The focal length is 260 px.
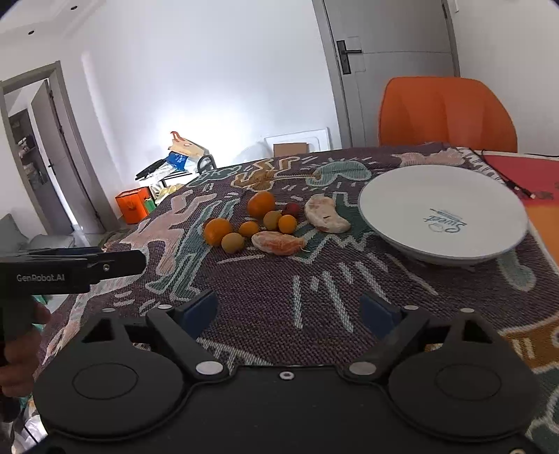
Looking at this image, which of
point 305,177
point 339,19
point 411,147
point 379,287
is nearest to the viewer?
point 379,287

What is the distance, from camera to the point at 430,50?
3.826 ft

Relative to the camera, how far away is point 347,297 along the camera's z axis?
22.5 centimetres

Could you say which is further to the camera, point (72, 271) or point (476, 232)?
point (476, 232)

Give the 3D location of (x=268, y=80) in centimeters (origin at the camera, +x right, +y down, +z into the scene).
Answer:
(-13.2, -102.5, 155.4)

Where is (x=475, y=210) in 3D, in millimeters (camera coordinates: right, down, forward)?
(239, -28, 268)

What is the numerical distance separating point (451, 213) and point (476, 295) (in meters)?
0.13

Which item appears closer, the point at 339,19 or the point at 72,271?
the point at 72,271

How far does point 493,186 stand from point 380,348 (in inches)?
12.74

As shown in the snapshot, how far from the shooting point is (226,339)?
0.699ft

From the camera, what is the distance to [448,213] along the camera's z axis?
284 millimetres

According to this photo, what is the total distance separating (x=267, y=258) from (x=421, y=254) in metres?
0.17

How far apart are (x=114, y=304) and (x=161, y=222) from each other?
21.0 centimetres

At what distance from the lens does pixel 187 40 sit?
56.63 inches

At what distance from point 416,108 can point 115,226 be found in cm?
296.2

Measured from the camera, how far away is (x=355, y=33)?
1241 mm

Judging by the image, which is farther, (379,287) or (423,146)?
(423,146)

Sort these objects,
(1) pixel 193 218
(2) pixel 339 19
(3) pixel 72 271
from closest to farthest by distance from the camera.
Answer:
(3) pixel 72 271, (1) pixel 193 218, (2) pixel 339 19

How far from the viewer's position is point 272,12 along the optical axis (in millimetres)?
1251

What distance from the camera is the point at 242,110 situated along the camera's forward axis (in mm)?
1712

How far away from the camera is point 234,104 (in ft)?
5.58

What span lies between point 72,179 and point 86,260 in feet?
10.22

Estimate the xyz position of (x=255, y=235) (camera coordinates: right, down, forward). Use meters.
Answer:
(-0.038, 0.004, 0.312)
